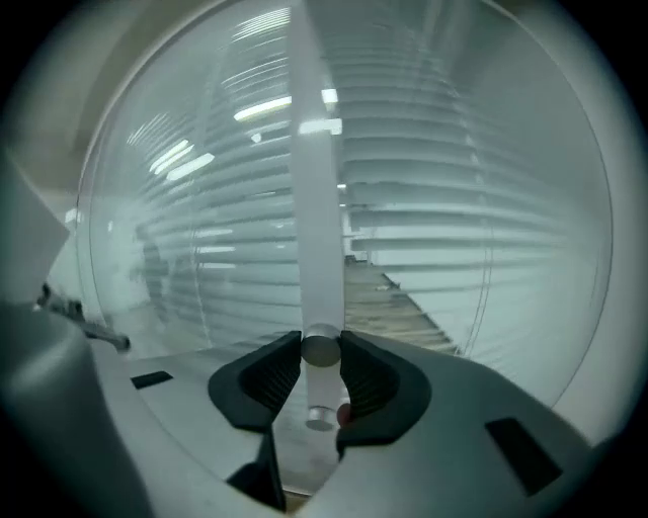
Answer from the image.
(1) depth from camera for the point at (402, 229)
Solution: 4.7 inches or so.
(2) Depth to the point at (249, 254), please.
Solution: Maybe 5.9 inches.
(3) Of the two, the point at (190, 282) and the point at (318, 272), which one is farther back?
Solution: The point at (190, 282) is more distant.
(4) From the camera, how far is the point at (432, 196)?
Solution: Estimated at 4.5 inches.
(5) Tell me the distance from the viewpoint to the point at (379, 294).
Solution: Maybe 4.8 inches.
(6) what depth is the point at (402, 179) at
Solution: The depth is 4.5 inches.
